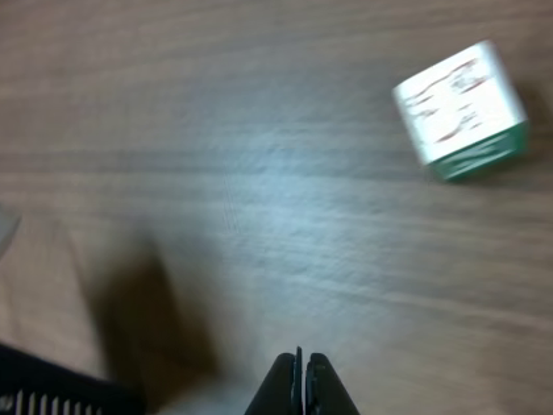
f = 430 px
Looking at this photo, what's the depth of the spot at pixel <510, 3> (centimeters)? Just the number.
16.2

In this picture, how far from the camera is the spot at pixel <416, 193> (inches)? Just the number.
6.6

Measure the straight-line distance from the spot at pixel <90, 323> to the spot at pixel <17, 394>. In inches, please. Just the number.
2.8

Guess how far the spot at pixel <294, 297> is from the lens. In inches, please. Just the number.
7.4

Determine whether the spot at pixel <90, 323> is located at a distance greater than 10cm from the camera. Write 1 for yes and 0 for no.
1

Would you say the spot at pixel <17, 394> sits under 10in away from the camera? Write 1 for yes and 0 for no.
1

